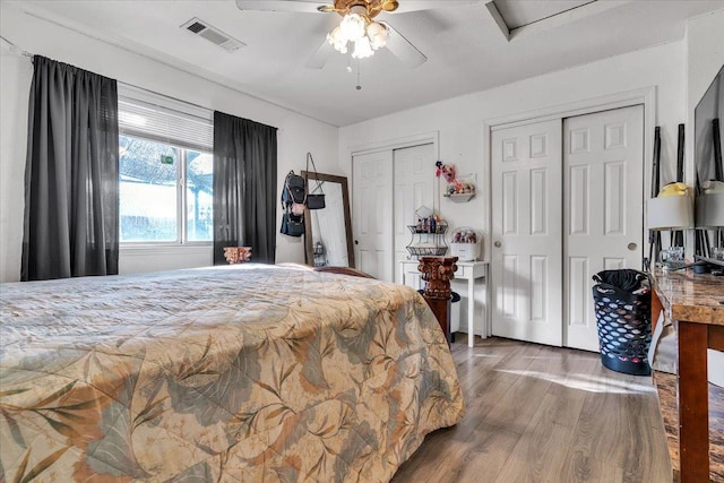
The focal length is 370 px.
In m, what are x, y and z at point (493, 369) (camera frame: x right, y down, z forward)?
(0.94, 0.91, 2.64)

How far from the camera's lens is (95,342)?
732 mm

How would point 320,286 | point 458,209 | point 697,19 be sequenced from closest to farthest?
1. point 320,286
2. point 697,19
3. point 458,209

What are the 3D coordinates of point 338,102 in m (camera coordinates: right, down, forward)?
(-0.24, -1.41, 3.75)

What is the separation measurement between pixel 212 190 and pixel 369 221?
1.84 metres

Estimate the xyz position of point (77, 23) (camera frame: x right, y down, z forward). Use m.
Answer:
(-1.81, -1.39, 2.35)

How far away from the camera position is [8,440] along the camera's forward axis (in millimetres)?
532

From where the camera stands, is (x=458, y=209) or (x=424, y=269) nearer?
(x=424, y=269)

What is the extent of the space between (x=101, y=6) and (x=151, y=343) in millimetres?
2407

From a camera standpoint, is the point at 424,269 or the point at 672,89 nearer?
the point at 424,269

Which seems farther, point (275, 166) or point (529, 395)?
point (275, 166)

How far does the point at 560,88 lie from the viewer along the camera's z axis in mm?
3070

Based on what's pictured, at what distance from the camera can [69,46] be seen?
2.40m

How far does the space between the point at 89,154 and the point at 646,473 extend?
11.3 feet

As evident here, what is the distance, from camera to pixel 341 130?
4551 millimetres

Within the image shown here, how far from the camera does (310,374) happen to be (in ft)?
3.48

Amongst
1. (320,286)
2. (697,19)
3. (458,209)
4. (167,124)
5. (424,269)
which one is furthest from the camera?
(458,209)

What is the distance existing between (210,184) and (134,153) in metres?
0.63

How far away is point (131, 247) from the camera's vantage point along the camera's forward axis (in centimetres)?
273

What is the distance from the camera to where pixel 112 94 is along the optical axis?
256 cm

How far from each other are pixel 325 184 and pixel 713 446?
145 inches

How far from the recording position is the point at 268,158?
362cm

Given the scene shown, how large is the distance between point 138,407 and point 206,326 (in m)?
0.22
